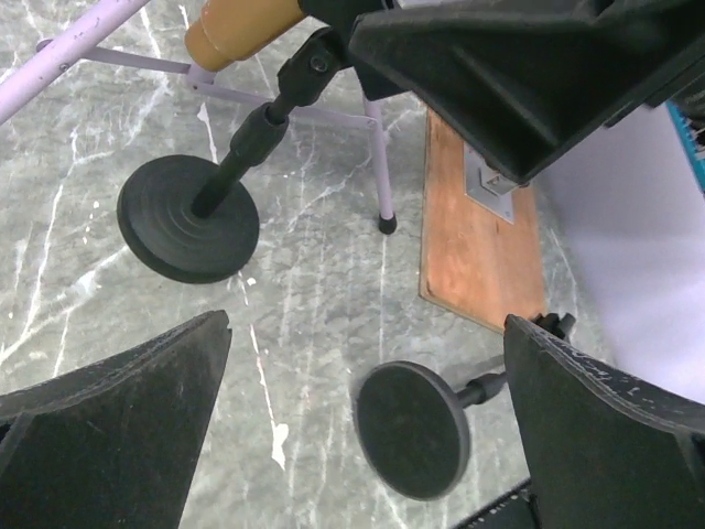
Prompt: Of the spot at [373, 399] and the spot at [541, 310], which one is farther from the camera?
Response: the spot at [541, 310]

Prompt: Which is closer to where the photo was taken from, the spot at [41, 40] or the spot at [530, 195]?
Response: the spot at [41, 40]

Prompt: What distance is the spot at [464, 121] from the camera at?
Response: 6.6 inches

Prompt: From where this photo was taken, how far away is the spot at [540, 40]?
Response: 5.4 inches

